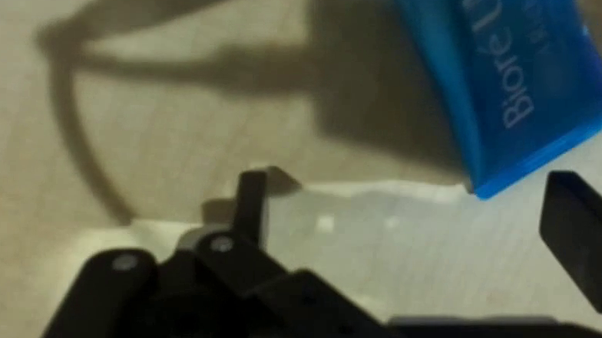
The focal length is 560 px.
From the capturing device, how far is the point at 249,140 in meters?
0.164

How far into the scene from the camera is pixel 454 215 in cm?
19.1

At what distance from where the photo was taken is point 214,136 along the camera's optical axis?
16.1 cm

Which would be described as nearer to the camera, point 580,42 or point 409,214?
point 580,42

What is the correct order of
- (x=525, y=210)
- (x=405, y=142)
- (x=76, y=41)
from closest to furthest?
(x=76, y=41)
(x=405, y=142)
(x=525, y=210)

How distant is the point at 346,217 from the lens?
18.1 centimetres

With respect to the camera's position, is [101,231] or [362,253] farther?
[362,253]

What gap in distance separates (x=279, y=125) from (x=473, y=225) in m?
0.079

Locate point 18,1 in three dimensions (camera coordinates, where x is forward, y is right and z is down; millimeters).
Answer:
(137, -69, -41)

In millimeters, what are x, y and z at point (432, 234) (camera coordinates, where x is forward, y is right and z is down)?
(192, 45, 22)

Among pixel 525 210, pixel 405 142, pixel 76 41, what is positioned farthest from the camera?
pixel 525 210

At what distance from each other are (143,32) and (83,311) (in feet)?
0.255

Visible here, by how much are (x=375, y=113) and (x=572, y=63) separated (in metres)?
0.055

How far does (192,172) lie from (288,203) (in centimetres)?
3.1

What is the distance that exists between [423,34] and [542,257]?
10.4 centimetres

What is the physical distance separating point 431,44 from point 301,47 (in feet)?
0.118

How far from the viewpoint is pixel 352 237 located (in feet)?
0.605

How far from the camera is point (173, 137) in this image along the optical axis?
158 millimetres

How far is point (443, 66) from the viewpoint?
153 millimetres

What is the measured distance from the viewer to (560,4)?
146 mm

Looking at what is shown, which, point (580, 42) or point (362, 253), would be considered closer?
point (580, 42)

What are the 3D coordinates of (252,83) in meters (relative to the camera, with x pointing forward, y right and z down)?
(0.158, -0.014, -0.024)

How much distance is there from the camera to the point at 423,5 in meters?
0.149
